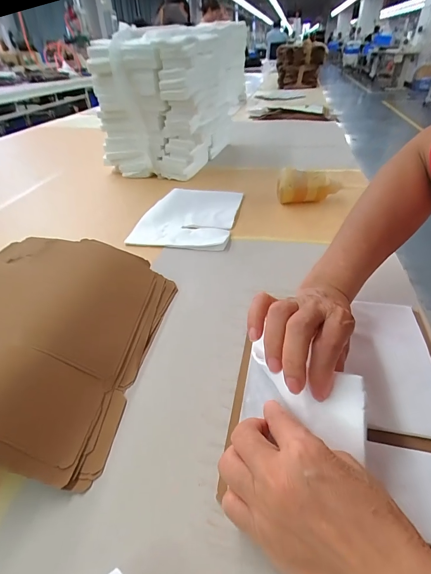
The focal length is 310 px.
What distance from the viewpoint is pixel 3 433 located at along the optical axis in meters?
0.233

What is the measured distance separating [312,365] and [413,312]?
209 mm

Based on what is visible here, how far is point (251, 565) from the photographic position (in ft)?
0.668

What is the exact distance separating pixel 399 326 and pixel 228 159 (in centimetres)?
76.7

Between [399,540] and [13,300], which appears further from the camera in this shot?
[13,300]

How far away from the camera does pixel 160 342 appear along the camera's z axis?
1.182 ft

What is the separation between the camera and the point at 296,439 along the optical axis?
0.652 ft

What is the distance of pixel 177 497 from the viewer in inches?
9.42

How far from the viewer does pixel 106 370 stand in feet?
1.036

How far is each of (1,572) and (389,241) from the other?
442 mm

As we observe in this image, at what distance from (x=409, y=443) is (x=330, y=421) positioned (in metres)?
0.078

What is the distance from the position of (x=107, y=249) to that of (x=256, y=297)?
242 mm

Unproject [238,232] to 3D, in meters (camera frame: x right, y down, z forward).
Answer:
(0.041, -0.096, 0.550)

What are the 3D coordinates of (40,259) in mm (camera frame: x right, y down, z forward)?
(-216, -33, 387)

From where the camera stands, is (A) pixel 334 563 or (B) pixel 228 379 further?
(B) pixel 228 379

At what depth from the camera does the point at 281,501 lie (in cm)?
18.2

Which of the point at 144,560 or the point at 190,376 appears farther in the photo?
the point at 190,376

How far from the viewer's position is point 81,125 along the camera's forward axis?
1.283 metres

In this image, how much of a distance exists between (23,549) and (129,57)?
2.486 ft

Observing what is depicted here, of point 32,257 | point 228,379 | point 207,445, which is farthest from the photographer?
point 32,257

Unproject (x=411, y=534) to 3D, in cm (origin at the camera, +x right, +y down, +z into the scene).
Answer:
(10.4, 13.1, 16.6)

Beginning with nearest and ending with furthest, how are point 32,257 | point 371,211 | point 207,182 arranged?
point 371,211, point 32,257, point 207,182

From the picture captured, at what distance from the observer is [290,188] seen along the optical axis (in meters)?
0.606
